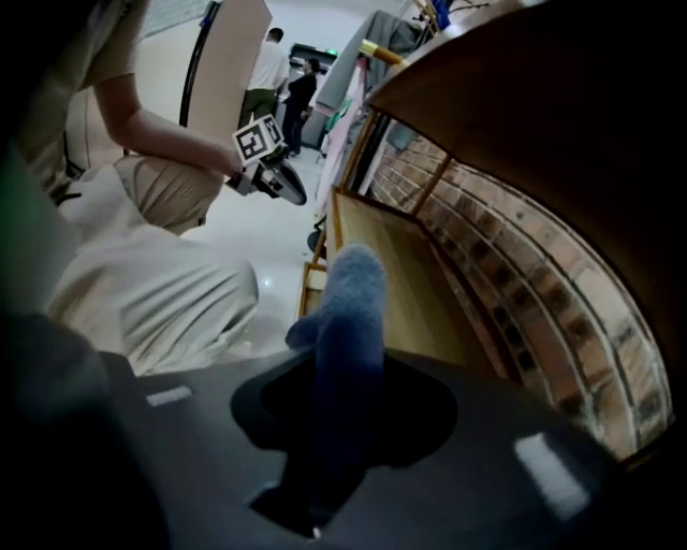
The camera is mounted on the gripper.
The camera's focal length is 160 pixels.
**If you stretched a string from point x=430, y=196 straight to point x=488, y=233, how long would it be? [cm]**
A string stretched from point x=430, y=196 to point x=488, y=233 would measure 27.6 centimetres.

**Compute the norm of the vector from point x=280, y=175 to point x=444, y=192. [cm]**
The vector from point x=280, y=175 to point x=444, y=192 has a length of 49.1 centimetres.

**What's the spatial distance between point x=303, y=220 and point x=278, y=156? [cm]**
The actual distance between point x=303, y=220 and point x=278, y=156 is close to 85.9 centimetres.

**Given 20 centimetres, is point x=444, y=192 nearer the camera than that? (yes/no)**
No.

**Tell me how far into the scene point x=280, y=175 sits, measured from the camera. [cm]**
In this image, the depth of point x=280, y=175 is roughly 28.5 centimetres.

